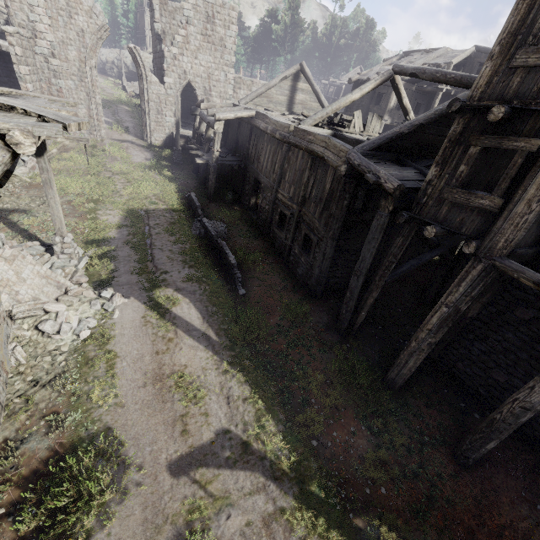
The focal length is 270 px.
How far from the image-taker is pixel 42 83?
19172 mm

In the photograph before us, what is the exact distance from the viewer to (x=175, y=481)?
572cm

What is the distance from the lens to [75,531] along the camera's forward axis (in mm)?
4785

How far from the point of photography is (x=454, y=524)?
6.09 m

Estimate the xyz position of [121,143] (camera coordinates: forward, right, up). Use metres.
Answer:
(22.89, -12.55, 10.77)

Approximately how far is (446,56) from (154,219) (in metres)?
26.4

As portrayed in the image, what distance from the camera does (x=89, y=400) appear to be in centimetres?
676

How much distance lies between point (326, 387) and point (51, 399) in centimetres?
731

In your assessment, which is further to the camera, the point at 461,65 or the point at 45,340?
the point at 461,65

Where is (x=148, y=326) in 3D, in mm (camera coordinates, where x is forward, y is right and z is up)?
(8789, -3941, -1826)

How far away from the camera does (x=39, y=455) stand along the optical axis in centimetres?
577

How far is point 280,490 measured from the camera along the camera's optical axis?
5.91 meters

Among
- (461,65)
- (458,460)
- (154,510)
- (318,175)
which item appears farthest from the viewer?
(461,65)

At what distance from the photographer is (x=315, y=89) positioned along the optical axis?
19.6 m

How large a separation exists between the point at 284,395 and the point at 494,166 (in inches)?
368

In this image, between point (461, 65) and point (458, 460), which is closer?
point (458, 460)

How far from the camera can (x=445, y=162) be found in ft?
23.0

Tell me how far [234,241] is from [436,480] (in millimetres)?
11853

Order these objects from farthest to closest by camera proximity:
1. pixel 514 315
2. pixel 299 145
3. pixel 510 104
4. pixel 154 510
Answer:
pixel 299 145, pixel 514 315, pixel 510 104, pixel 154 510

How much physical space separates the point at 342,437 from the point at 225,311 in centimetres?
544

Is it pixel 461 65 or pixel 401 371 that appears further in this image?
pixel 461 65

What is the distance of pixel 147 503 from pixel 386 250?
39.4ft

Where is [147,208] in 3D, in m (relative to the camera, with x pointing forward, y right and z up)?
(15.16, -6.89, 3.44)
